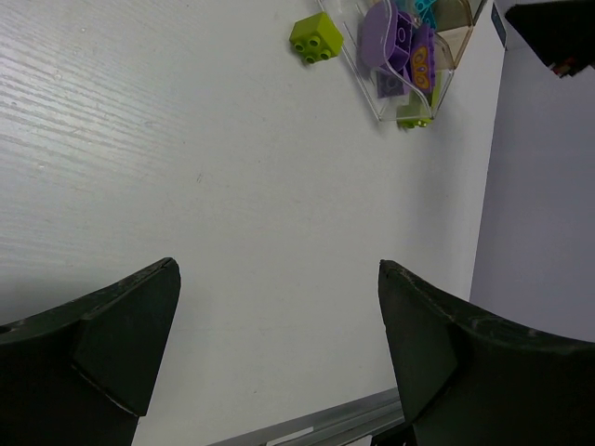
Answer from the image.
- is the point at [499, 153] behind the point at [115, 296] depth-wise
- yes
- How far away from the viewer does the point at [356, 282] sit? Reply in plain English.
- Depth: 417 mm.
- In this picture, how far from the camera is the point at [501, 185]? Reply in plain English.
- Maybe 761 mm.
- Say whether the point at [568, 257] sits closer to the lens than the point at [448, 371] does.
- no
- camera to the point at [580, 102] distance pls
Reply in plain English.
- It's roughly 704 mm from the lens.
